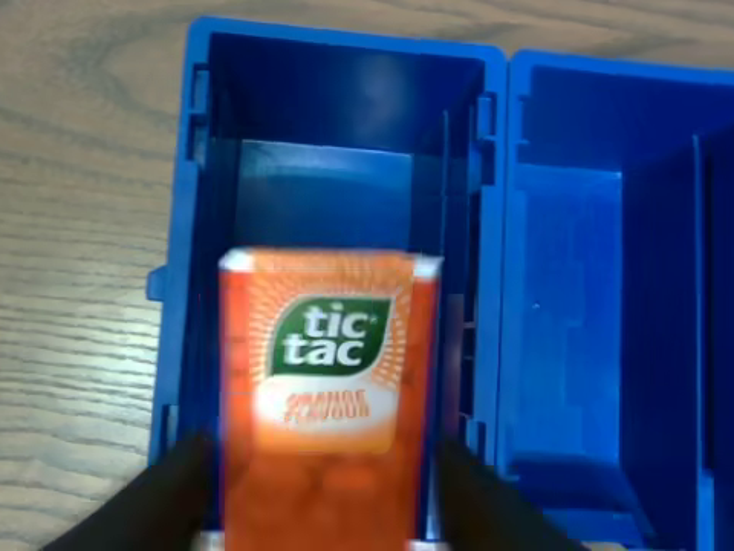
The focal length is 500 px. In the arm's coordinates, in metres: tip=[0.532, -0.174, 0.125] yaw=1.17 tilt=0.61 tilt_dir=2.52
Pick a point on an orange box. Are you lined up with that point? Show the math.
Orange box: at (331, 368)
Spot straight below the gripper: (313, 460)
Gap right in the picture: about 0.001 m
Gap up in the picture: about 0.018 m
Picture right, in the arm's axes = (cos(yaw), sin(yaw)) = (cos(1.17), sin(1.17)) = (0.390, 0.921)
Picture up, in the arm's axes = (-sin(yaw), cos(yaw)) = (-0.921, 0.390)
Move = gap right * picture right + gap up * picture up = 0.001 * (0.390, 0.921) + 0.018 * (-0.921, 0.390) = (-0.016, 0.008) m
Goal = tip + move = (0.532, -0.174) + (-0.016, 0.008) = (0.516, -0.166) m
Length of the move = sqrt((-0.016)^2 + 0.008^2) = 0.018 m
Lined up (within 0.02 m)? 0.018 < 0.02, so yes
